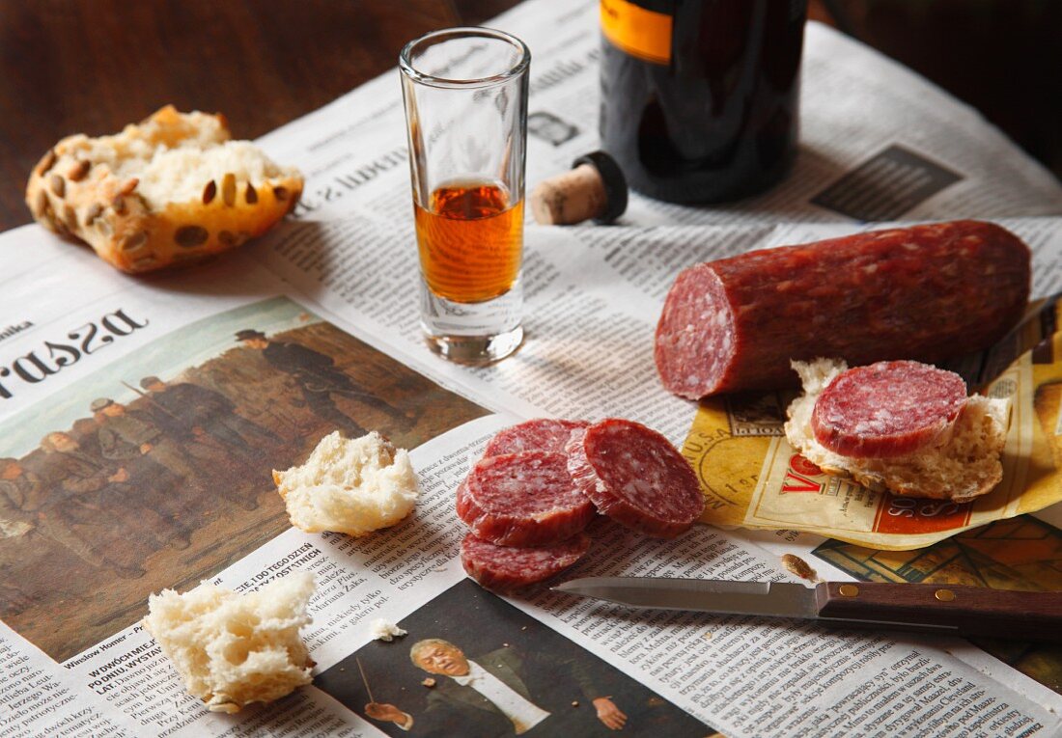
Query: What's the 3D distance the bread crumb seen at (236, 640) to the spot at (96, 399)?
Result: 13.3 centimeters
Query: How far is the whole salami log seen at (840, 304) from where the picture was taken?
Result: 54.4 centimeters
Query: What's the distance from my viewpoint to the bread crumb seen at (236, 640)?
Result: 46.4 centimeters
Query: Between the spot at (81, 52) and the clear drinking glass seen at (468, 187), what's closest to the camera?
Result: The clear drinking glass seen at (468, 187)
